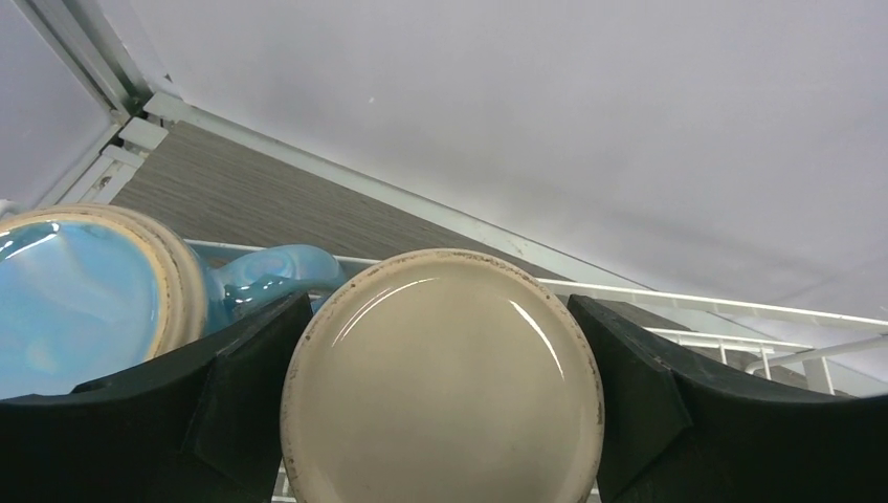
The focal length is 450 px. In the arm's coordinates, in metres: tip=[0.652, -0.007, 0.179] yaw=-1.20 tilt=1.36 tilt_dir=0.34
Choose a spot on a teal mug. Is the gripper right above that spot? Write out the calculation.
Teal mug: at (112, 293)
Going straight down, the gripper lands at: (434, 308)
Gap right in the image ≈ -0.094 m
Gap up in the image ≈ -0.003 m
Image right, in the arm's axes = (cos(yaw), sin(yaw)) = (cos(-1.20), sin(-1.20)) = (0.362, -0.932)
Image up, in the arm's axes = (-sin(yaw), cos(yaw)) = (0.932, 0.362)
Move = gap right · image right + gap up · image up = -0.094 · (0.362, -0.932) + (-0.003) · (0.932, 0.362) = (-0.037, 0.087) m
Target = tip + move = (0.652, -0.007) + (-0.037, 0.087) = (0.615, 0.080) m
Distance to move = √((-0.037)² + 0.087²) = 0.095 m
Lined up (within 0.02 m)? 0.095 ≥ 0.02, so no
